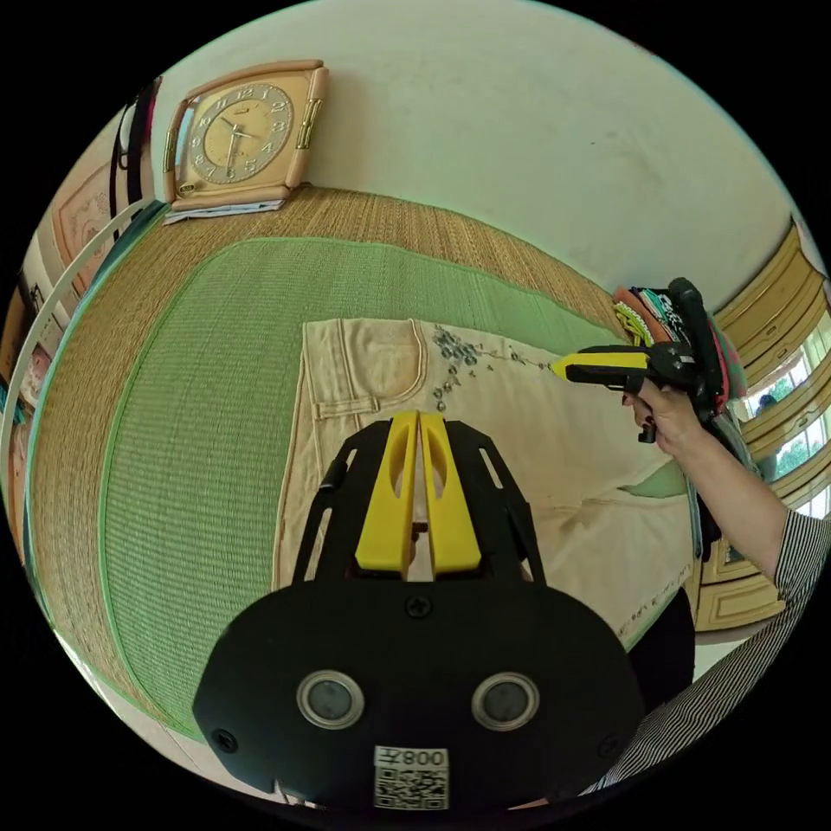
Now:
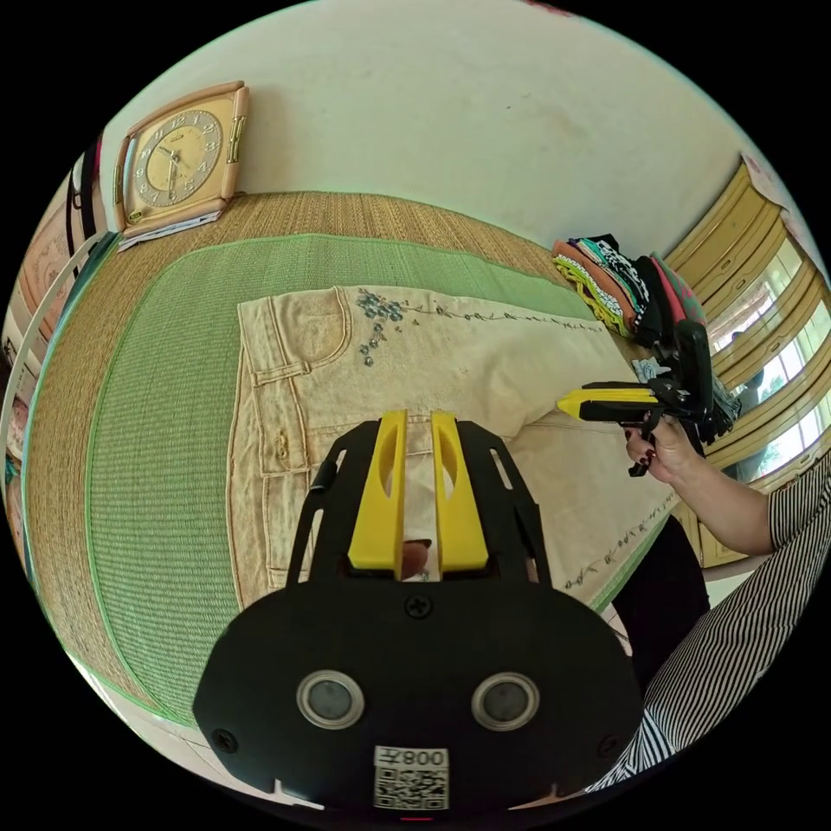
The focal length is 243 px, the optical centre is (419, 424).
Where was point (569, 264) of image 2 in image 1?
[629, 313]
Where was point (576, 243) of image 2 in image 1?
[639, 293]
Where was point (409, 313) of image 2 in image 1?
[483, 358]
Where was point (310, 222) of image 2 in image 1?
[383, 231]
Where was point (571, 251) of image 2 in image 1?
[633, 300]
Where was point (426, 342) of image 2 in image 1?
[499, 391]
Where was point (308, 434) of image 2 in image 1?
hidden
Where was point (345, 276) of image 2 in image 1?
[421, 304]
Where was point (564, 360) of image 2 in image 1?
[620, 425]
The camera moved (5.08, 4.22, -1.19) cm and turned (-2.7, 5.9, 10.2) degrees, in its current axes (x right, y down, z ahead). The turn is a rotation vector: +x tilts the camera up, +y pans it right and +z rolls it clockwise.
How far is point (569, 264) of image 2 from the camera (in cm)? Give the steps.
In image 1: (629, 313)
Lens distortion: too large to triangulate
Depth ≈ 64.5 cm
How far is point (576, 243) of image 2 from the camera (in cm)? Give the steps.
In image 1: (639, 293)
Lens distortion: too large to triangulate
Depth ≈ 62.5 cm
